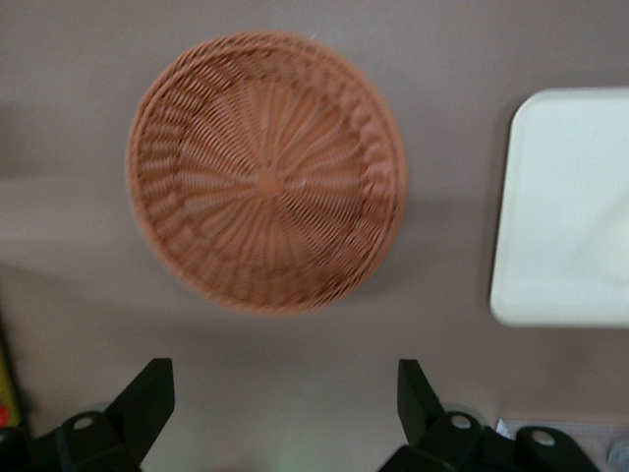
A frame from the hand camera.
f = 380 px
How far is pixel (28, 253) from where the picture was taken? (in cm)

Close to 50.2 cm.

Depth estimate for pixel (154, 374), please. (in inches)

It's about 5.2 in away.

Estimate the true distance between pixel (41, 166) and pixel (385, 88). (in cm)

About 42.1 cm.

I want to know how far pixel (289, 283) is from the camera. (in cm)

About 45.7 cm.

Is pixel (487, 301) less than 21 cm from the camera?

No

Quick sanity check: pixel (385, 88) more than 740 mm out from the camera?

No

